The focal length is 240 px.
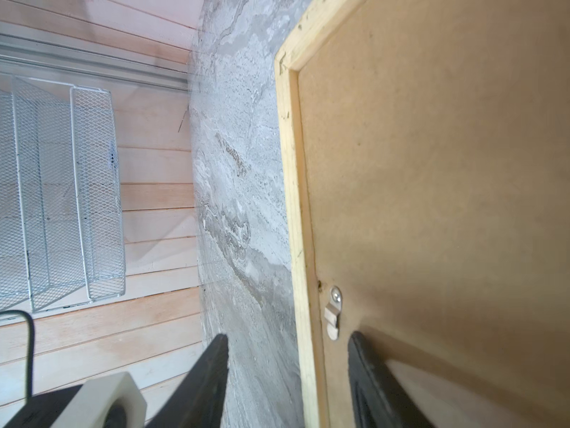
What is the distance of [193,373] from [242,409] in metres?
0.286

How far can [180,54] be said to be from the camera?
0.463 metres

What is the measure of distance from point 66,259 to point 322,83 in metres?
0.561

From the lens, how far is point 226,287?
32.7cm

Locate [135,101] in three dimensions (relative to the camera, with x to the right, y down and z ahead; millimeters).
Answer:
(-316, -223, 508)

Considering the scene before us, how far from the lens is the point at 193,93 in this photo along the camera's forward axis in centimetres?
43.5

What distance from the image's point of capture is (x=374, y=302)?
9.1 centimetres

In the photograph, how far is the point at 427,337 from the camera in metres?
0.074

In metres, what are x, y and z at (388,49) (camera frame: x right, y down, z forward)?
(0.034, -0.051, 0.078)

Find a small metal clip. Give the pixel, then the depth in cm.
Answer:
[333, 312], 11.2 cm

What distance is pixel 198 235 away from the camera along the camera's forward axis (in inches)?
19.36

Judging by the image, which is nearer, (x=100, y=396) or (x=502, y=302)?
(x=502, y=302)

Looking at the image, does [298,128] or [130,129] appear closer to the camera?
[298,128]

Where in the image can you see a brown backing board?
[480, 186]

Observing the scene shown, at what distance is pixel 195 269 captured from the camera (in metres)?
0.600

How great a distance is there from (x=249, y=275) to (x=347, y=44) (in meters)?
0.202

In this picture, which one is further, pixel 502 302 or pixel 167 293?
pixel 167 293

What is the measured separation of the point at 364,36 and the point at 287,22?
9.0 centimetres

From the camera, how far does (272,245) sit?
0.634 ft
